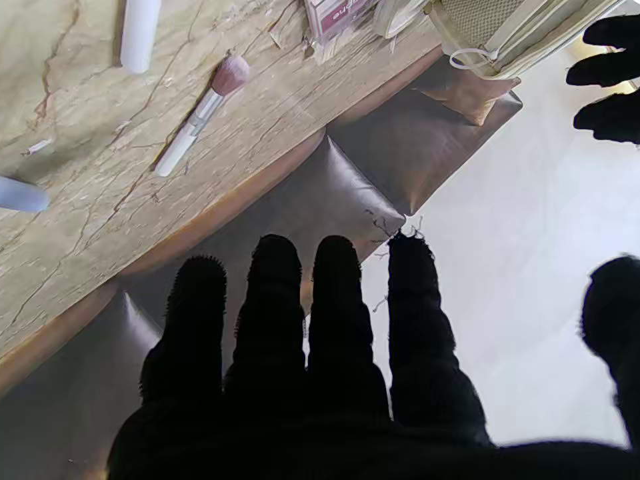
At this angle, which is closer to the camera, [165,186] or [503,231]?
[165,186]

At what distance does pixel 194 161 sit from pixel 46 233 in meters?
0.133

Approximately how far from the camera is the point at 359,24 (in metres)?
0.318

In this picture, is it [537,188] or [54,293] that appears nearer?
[54,293]

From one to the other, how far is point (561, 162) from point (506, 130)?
0.440ft

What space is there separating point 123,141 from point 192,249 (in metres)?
0.322

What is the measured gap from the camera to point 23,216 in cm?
21.9

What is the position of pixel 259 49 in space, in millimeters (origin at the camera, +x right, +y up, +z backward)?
(-41, 130, -246)

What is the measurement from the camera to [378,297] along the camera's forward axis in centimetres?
56.4

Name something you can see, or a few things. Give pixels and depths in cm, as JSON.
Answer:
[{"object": "small brush", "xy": [198, 121], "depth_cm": 25.2}]

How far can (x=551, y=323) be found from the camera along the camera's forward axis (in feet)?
2.043

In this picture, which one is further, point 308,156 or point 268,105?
point 308,156

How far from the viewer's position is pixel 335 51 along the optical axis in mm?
332

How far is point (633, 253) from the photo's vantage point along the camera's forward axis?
706mm

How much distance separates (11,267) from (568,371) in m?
0.753

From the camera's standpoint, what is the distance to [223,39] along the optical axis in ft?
0.679

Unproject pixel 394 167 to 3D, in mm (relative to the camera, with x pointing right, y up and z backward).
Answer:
(132, 128, -643)

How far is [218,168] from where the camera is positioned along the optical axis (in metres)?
0.409
